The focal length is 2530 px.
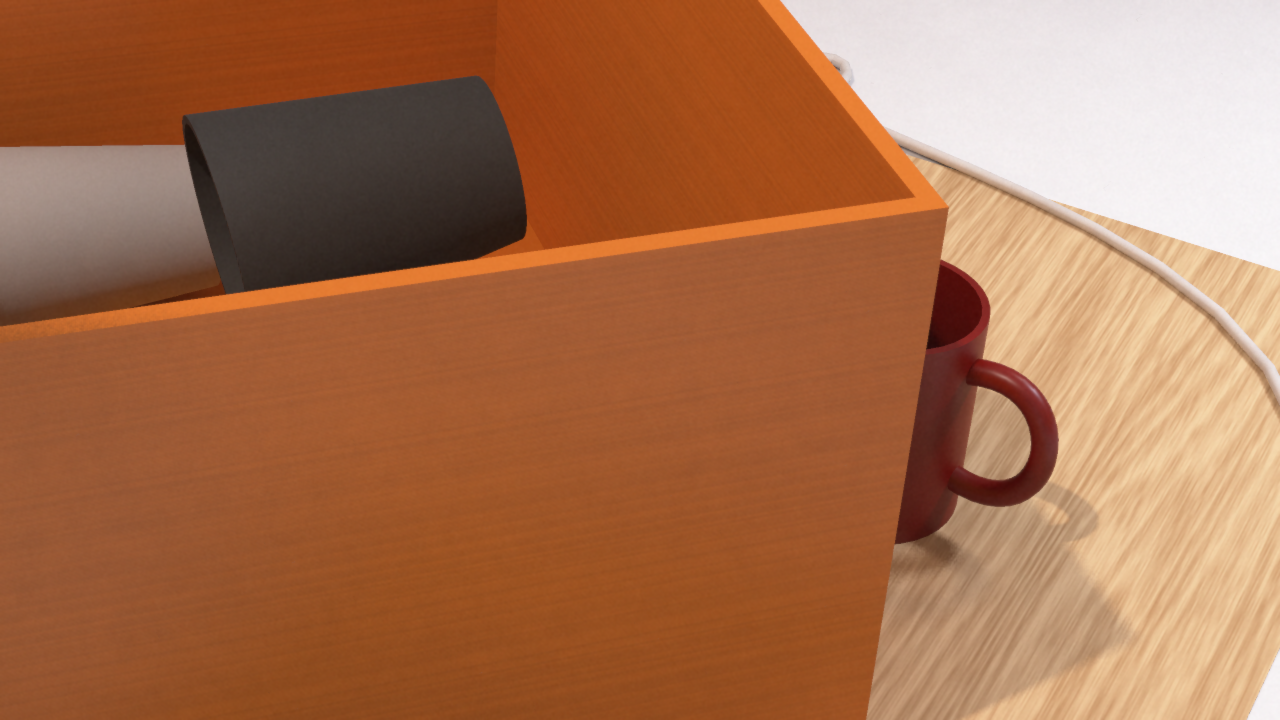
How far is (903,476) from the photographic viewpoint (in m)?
0.767

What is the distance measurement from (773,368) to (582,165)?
11.77 inches

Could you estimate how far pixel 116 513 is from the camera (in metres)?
0.673

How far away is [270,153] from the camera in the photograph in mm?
847

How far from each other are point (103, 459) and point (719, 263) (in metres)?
0.173

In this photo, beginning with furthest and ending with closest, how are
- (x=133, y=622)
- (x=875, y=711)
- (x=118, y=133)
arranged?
1. (x=118, y=133)
2. (x=875, y=711)
3. (x=133, y=622)

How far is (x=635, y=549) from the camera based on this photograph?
74.6 cm

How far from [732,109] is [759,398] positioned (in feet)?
0.478

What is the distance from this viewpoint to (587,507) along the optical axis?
730 mm

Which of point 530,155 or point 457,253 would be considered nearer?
point 457,253

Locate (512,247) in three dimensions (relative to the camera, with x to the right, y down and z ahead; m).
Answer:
(-0.054, -0.048, 1.073)

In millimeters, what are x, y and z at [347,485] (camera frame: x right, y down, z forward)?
(-80, 34, 695)

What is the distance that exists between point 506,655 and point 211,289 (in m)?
0.332

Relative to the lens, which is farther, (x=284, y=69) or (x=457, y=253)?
(x=284, y=69)

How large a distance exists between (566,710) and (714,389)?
122 millimetres

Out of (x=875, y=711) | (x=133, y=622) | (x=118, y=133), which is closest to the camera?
(x=133, y=622)

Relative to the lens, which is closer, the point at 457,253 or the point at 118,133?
the point at 457,253

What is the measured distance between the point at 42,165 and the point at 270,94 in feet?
0.450

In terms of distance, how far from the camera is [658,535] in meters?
0.746

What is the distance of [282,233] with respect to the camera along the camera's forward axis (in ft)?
2.764

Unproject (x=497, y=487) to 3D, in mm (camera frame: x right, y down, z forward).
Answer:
(-40, 36, 714)

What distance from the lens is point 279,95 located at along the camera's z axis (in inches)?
42.31

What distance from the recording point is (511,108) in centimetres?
108.9
